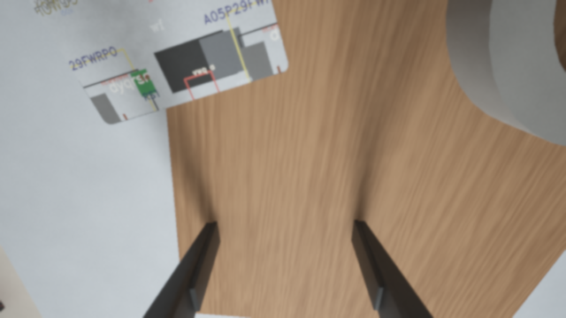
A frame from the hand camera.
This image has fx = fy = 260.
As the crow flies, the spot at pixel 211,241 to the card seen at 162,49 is 89 millimetres.
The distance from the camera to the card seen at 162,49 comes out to 104 millimetres.
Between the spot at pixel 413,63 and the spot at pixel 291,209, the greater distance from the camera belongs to the spot at pixel 291,209.
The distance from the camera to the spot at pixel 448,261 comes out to 155 millimetres.
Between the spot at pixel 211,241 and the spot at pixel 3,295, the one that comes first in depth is the spot at pixel 211,241.
